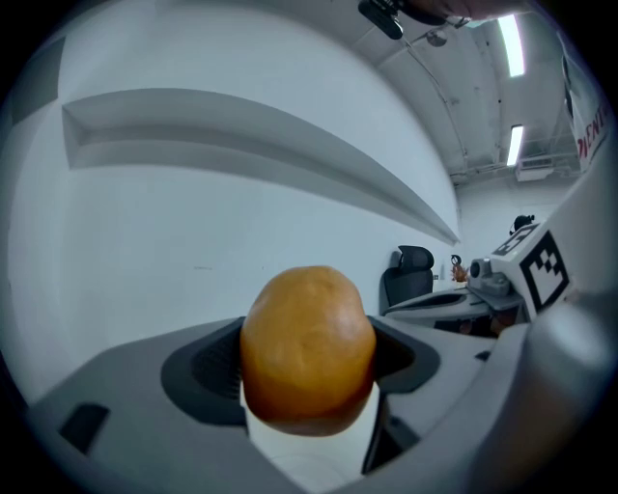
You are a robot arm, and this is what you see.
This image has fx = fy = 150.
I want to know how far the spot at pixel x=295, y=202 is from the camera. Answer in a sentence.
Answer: The distance between the camera and the spot at pixel x=295, y=202 comes out to 49.6 cm.
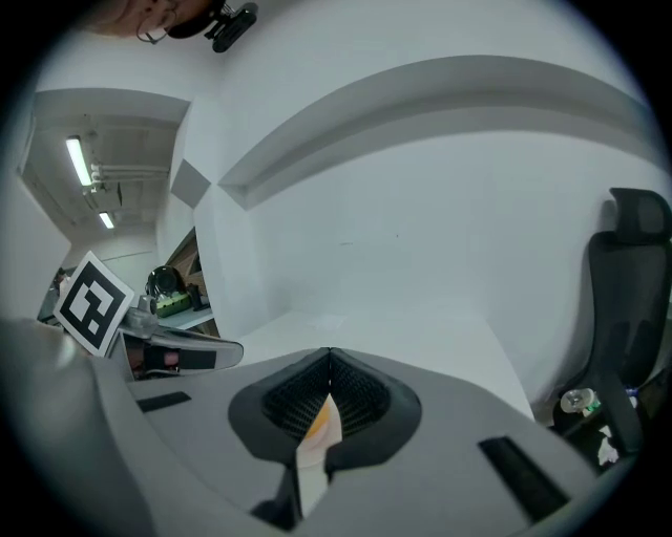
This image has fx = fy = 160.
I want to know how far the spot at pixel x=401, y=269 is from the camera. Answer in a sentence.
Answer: The distance between the camera and the spot at pixel x=401, y=269 comes out to 46.4 cm.
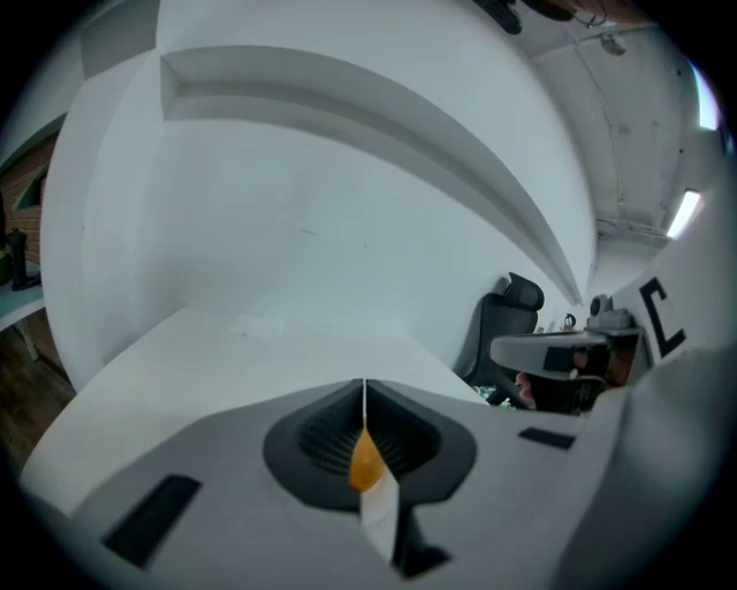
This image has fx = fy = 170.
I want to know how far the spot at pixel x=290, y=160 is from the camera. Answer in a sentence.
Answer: The distance between the camera and the spot at pixel x=290, y=160 comes out to 37.4 cm.
